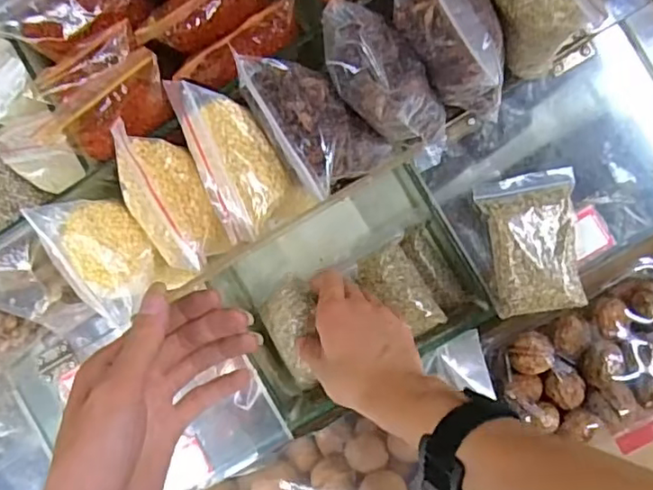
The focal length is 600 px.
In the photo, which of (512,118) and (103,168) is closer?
(103,168)

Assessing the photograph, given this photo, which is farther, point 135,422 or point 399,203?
point 399,203

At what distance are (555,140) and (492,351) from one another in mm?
216

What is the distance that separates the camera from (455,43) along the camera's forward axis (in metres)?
0.380

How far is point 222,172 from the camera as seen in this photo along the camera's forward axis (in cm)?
40.1

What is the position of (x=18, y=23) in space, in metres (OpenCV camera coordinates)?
(-0.220, -0.158, 0.428)

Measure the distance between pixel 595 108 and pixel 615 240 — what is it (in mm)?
158

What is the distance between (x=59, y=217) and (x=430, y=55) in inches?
11.12

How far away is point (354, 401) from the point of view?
42.5cm

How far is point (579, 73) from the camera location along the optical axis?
1.859ft

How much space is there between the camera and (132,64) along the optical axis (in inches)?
15.07

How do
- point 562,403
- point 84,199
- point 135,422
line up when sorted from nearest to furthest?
1. point 135,422
2. point 84,199
3. point 562,403

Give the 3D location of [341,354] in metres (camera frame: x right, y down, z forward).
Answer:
(0.011, 0.081, 0.444)

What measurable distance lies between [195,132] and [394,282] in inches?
9.10

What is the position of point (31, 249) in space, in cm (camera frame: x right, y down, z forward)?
(-22.0, 0.4, 44.8)

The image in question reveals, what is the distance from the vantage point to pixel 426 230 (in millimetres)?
583

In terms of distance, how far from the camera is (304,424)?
1.712 ft

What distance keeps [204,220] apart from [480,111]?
241 mm

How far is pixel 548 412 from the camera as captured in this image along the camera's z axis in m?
0.490

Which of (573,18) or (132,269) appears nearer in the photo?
(573,18)

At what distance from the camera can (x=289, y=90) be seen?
1.336ft

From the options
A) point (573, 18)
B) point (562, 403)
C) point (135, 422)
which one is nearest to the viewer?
point (135, 422)

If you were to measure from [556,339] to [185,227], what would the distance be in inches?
12.12
